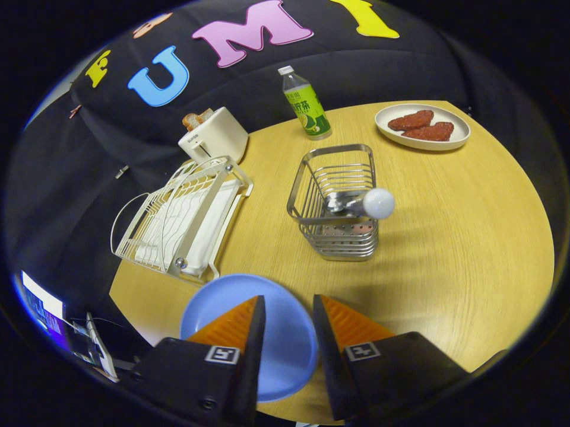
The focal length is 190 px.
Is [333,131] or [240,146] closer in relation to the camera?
[333,131]

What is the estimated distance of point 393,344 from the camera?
5.7 centimetres

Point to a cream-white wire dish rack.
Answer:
(183, 219)

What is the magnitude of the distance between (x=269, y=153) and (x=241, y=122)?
0.318 meters

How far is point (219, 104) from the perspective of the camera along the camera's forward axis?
59.6cm

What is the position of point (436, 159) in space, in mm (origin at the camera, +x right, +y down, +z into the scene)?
(248, -107, 235)

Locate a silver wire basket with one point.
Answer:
(334, 204)

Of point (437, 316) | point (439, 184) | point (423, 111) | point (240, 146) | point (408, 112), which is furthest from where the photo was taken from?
point (240, 146)

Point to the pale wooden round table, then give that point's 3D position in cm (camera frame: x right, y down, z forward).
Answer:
(455, 249), at (18.8, 4.3, 14.9)

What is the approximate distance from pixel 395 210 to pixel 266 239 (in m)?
0.193

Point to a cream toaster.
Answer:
(214, 137)

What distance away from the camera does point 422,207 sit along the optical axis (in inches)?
8.04

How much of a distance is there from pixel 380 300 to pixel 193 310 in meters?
0.246

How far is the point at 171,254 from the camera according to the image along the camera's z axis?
0.365 m

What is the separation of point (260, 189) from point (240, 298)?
0.250 m

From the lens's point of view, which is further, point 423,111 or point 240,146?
point 240,146

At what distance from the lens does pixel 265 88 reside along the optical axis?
21.06 inches

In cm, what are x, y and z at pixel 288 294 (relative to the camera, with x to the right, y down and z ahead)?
(0.3, 9.8, 18.9)

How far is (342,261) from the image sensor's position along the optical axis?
0.215 m

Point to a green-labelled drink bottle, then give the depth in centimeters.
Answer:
(307, 103), 33.7 centimeters

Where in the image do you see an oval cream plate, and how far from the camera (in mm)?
(423, 127), 272 mm

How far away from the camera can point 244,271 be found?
274mm

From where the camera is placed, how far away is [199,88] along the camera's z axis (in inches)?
20.76
